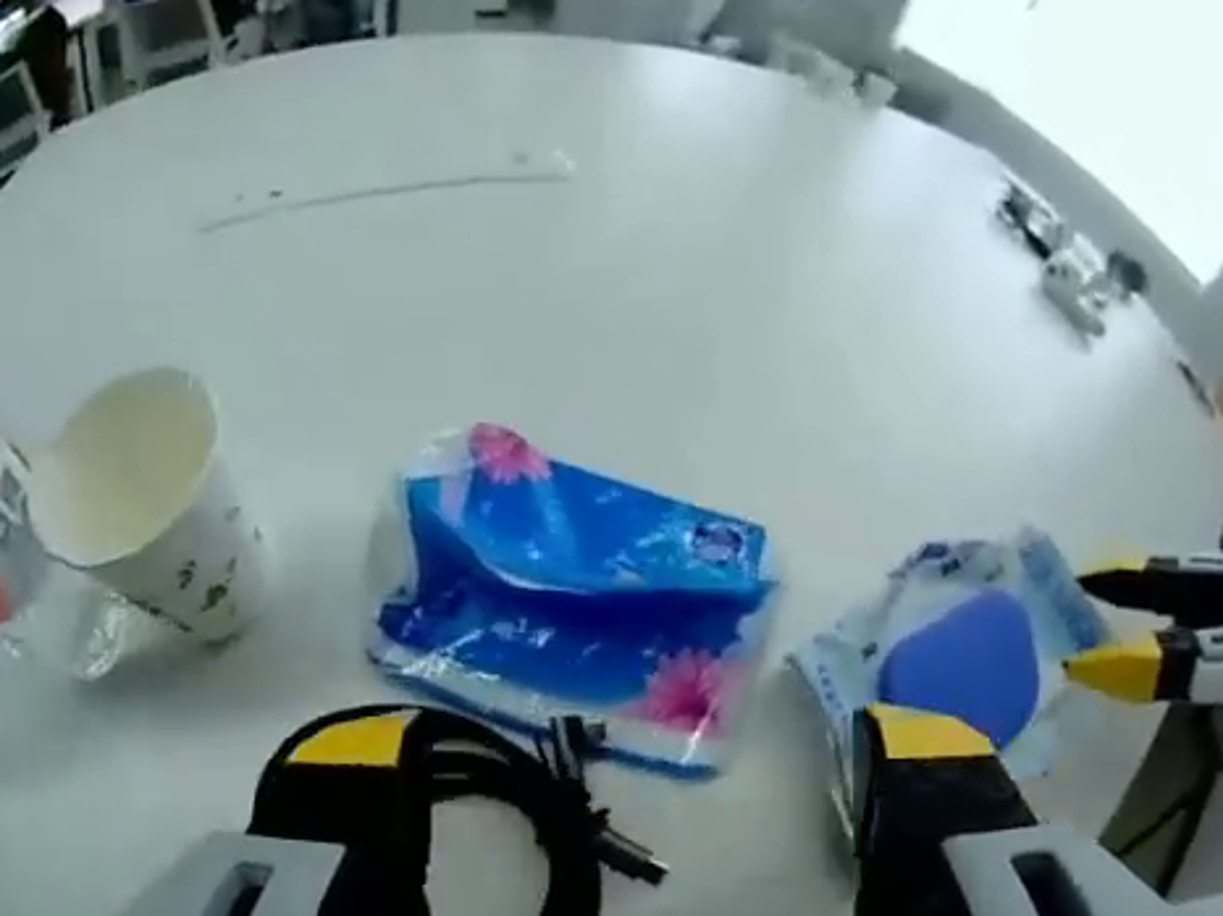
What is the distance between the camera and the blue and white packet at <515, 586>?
Around 17.8 cm.
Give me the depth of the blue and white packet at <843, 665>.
Around 20.0 cm.
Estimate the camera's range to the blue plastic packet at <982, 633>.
Around 22.3 cm.
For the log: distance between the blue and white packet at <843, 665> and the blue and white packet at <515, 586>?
Around 13.0 cm.
